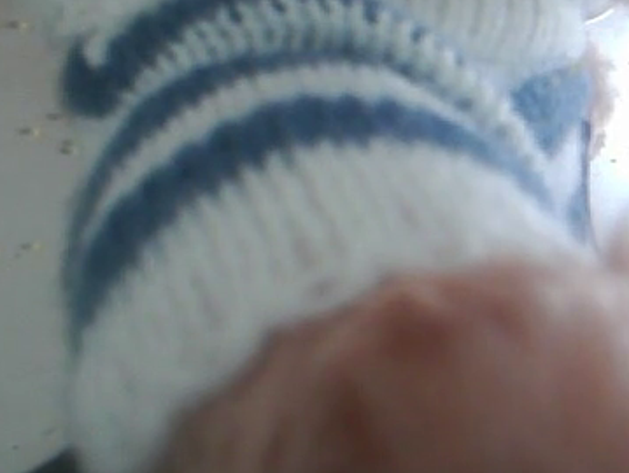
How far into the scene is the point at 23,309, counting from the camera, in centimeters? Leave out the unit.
21.4
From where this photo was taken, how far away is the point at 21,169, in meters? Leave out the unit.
0.209
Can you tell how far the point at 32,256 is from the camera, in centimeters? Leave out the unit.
21.4
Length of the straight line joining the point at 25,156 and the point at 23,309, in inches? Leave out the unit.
1.4
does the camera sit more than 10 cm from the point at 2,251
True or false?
true
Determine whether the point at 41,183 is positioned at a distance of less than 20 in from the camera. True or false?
true
